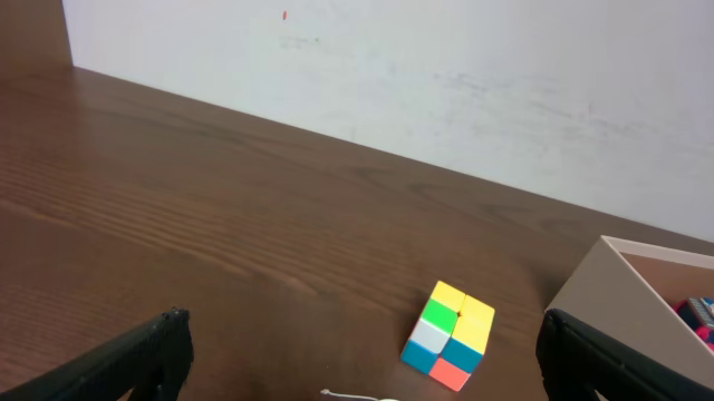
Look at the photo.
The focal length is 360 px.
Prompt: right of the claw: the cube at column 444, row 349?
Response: yes

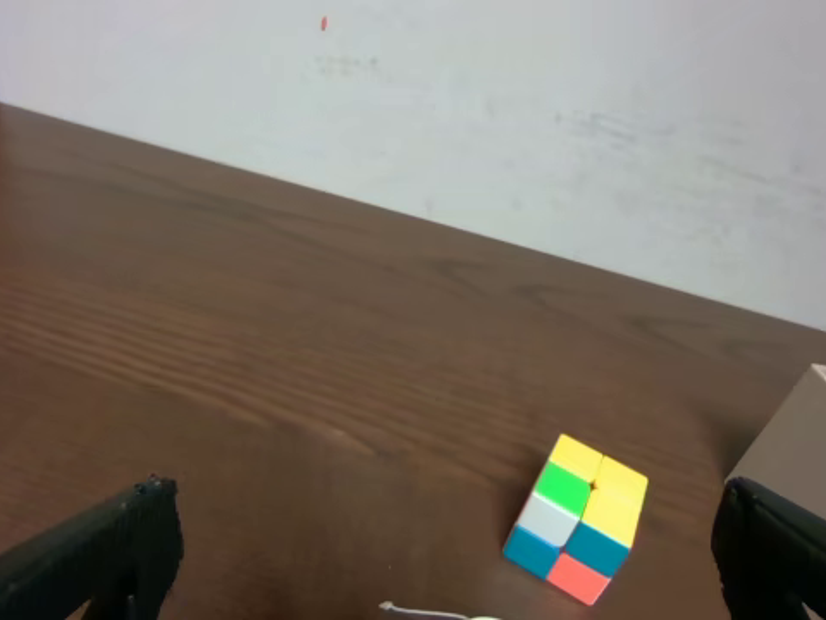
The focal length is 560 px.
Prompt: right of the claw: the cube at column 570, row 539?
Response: yes

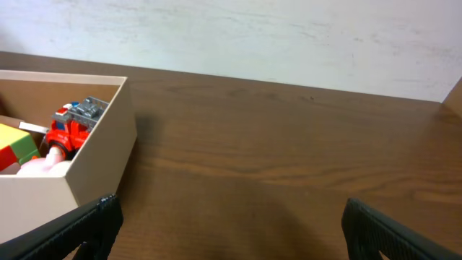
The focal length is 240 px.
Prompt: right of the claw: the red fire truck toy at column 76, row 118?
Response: no

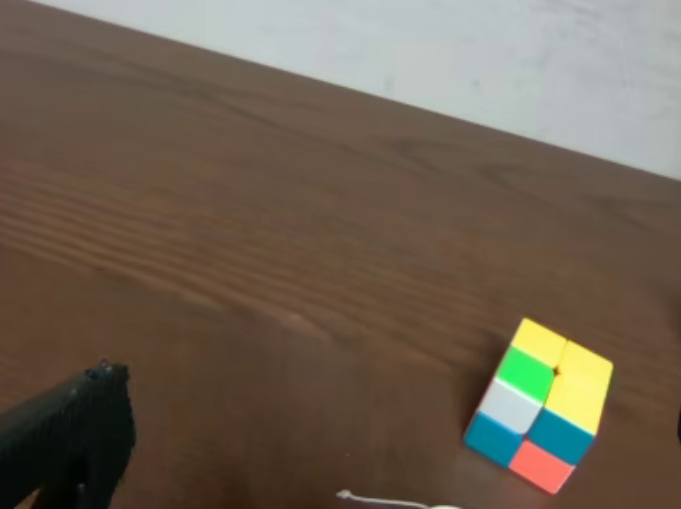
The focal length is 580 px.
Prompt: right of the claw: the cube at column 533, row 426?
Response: yes

